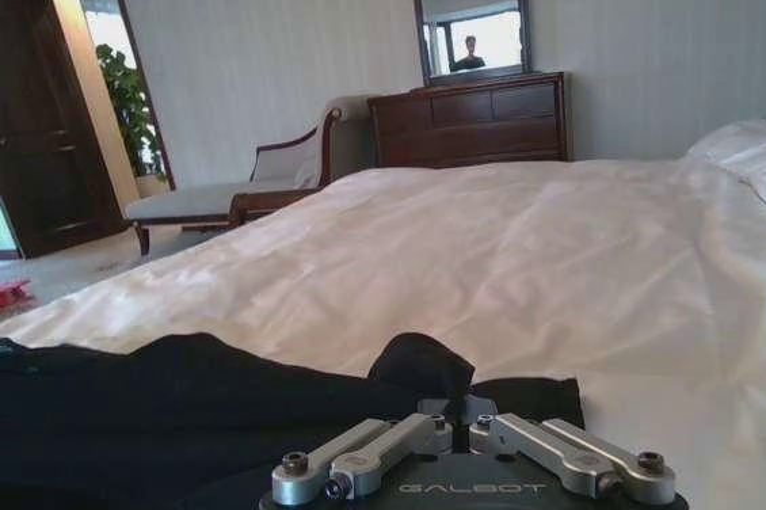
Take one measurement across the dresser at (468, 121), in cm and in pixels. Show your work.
True size ≈ 115.1 cm
Opposite edges: (373, 127), (568, 116)
Size in pixels = sqrt((568 - 373)^2 + (127 - 116)^2) = 195 px
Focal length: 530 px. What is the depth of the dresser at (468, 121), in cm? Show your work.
Depth = focal length * true size / size in pixels = 530 * 115.1 / 195 = 312.8 cm
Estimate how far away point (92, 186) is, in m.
4.622
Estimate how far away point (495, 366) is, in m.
0.465
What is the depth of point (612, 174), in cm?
125.9
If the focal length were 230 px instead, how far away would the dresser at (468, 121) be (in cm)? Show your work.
Depth = focal length * true size / size in pixels = 230 * 115.1 / 195 = 135.8 cm
